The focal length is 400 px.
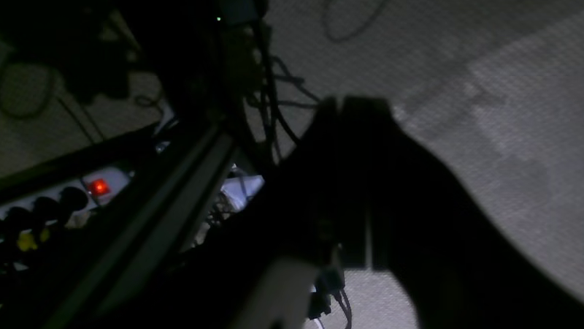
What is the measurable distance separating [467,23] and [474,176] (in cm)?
21.0

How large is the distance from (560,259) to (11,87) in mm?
828

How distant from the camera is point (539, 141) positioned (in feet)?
1.672

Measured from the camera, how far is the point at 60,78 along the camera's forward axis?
584mm

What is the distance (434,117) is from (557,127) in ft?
0.580

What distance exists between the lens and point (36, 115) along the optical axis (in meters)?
0.605

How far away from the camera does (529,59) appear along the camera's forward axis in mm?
471

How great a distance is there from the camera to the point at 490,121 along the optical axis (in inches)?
19.88

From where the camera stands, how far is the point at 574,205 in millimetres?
541

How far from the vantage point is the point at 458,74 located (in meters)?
0.486

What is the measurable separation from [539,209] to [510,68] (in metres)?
0.222

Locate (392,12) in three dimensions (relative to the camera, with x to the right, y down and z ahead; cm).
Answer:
(12.2, -18.4, 46.7)

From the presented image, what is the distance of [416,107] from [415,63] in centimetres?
5.8

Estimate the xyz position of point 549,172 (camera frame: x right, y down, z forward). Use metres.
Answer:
(0.370, 0.013, 0.525)

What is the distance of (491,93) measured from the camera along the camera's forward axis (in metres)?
0.491

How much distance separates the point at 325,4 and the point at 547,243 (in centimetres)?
48.2

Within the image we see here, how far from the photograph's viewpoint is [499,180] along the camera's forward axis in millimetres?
535

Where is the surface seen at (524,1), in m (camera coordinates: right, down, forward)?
(0.286, -0.201, 0.447)
